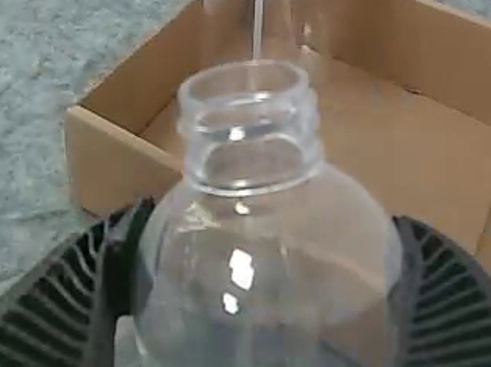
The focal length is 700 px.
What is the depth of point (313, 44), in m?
0.38
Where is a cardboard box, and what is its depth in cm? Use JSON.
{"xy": [437, 97], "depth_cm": 36.2}
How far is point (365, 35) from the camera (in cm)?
36.2
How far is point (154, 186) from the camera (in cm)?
25.1
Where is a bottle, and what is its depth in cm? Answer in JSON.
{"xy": [269, 274], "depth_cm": 10.3}
